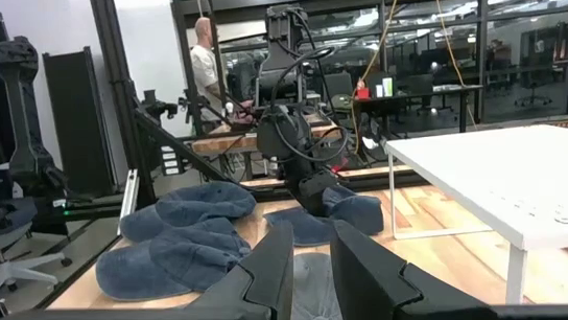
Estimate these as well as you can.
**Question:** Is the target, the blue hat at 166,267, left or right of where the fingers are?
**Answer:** left

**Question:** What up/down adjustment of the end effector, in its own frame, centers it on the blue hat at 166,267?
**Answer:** down: 0.216 m

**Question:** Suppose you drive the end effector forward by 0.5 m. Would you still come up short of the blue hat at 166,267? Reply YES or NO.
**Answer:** NO

